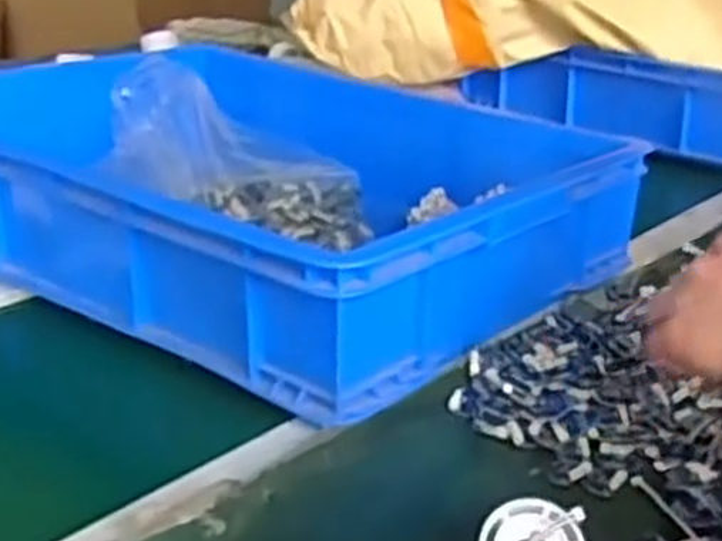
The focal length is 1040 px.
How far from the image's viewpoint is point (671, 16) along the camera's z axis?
1230 mm

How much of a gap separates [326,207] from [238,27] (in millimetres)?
908

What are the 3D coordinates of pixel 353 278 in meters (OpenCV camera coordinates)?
(-0.004, 0.005, 0.630)

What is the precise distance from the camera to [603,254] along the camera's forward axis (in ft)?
2.945

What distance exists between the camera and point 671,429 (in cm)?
67.9

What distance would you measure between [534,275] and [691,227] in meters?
0.292

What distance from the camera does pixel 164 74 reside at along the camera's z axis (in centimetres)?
102.0

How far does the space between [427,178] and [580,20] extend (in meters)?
0.339

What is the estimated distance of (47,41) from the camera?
8.179ft

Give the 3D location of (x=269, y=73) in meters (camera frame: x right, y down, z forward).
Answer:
(-0.101, -0.223, 1.192)

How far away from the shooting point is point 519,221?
0.749 meters

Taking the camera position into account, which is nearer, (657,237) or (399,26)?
(657,237)

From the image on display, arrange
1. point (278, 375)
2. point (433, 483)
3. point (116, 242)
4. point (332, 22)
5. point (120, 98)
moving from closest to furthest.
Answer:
point (433, 483) < point (278, 375) < point (116, 242) < point (120, 98) < point (332, 22)

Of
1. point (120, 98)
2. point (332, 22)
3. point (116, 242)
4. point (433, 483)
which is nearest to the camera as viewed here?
point (433, 483)

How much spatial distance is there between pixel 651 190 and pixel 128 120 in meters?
0.696

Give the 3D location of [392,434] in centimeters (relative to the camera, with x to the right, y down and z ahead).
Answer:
(2.1, 10.5, 66.7)

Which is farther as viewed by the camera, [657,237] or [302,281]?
[657,237]

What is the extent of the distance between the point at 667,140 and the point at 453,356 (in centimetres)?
66.5

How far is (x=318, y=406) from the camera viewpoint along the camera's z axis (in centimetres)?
67.1

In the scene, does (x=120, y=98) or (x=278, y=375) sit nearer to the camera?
(x=278, y=375)

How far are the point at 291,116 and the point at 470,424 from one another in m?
0.581

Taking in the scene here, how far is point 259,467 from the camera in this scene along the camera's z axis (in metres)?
0.617

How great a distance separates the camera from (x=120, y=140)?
94.4 cm
